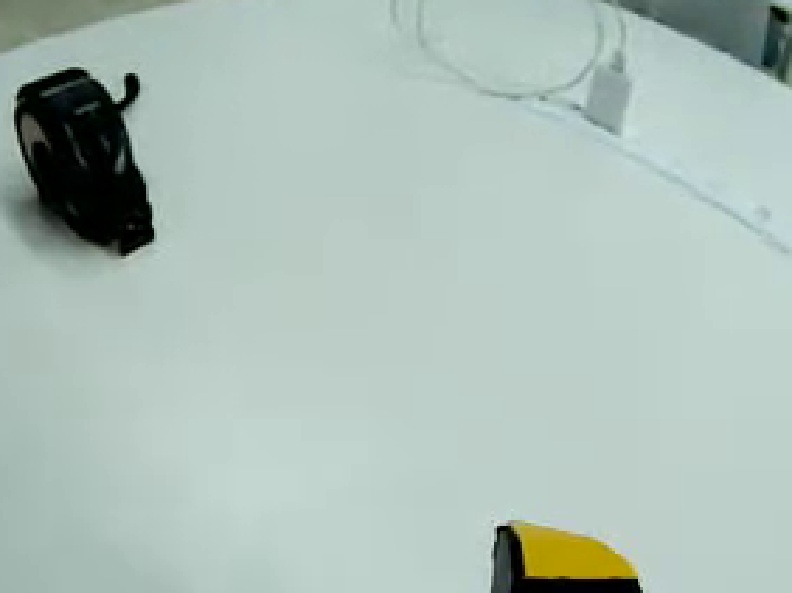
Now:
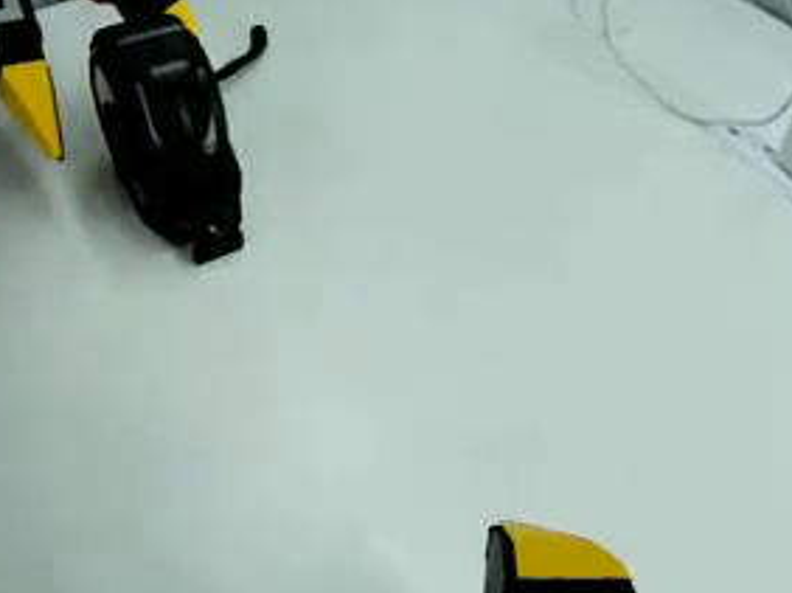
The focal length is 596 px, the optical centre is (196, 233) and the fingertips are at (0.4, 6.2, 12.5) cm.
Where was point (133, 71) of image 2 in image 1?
[60, 114]
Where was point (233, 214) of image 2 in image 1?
[144, 214]
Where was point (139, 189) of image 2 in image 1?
[69, 205]
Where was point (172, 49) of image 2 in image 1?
[86, 94]
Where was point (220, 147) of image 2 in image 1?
[127, 166]
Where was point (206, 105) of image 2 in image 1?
[117, 134]
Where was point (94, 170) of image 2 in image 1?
[20, 201]
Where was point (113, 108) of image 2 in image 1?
[43, 145]
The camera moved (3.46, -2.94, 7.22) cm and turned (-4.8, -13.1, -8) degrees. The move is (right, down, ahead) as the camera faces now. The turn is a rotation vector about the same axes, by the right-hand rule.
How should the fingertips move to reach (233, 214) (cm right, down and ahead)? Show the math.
In image 1: (144, 214)
Lens distortion: small
Without the rotation = (144, 214) rotated by (4.8, 13.1, 8) degrees = (287, 166)
Disparity in x = 287 − 233 = 54 px
Pixels from centre = 287 − 196 = 91 px
Depth = (focal length × move right − pixels from centre × move ahead) / disparity = (596 × 3.46 − 91 × 7.22) / 54 = (2062.16 − 657.02) / 54 = 1405.14 / 54 = 26.0 cm
Right of the camera = (x − centre x) × depth / focal length = (233 − 196) × 26.0 / 596 = 1.6 cm
Down from the camera = (y − centre y) × depth / focal length = (214 − 233) × 26.0 / 596 = -0.8 cm
Offset = (right, down, depth) − fingertips = (1.6, -0.8, 26.0) − (0.4, 6.2, 12.5) = (1.2, -7.0, 13.5) cm
Between the fingers? no
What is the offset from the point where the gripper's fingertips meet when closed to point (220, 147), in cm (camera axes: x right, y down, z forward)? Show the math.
In image 1: (127, 166)
Lens distortion: small
Without the rotation = (127, 166) rotated by (4.8, 13.1, 8) degrees = (277, 115)
Disparity in x = 277 − 220 = 57 px
Pixels from centre = 277 − 196 = 81 px
Depth = (focal length × move right − pixels from centre × move ahead) / disparity = (596 × 3.46 − 81 × 7.22) / 57 = (2062.16 − 584.82) / 57 = 1477.34 / 57 = 25.9 cm
Right of the camera = (x − centre x) × depth / focal length = (220 − 196) × 25.9 / 596 = 1.0 cm
Down from the camera = (y − centre y) × depth / focal length = (147 − 233) × 25.9 / 596 = -3.7 cm
Offset = (right, down, depth) − fingertips = (1.0, -3.7, 25.9) − (0.4, 6.2, 12.5) = (0.6, -9.9, 13.4) cm
Between the fingers? no
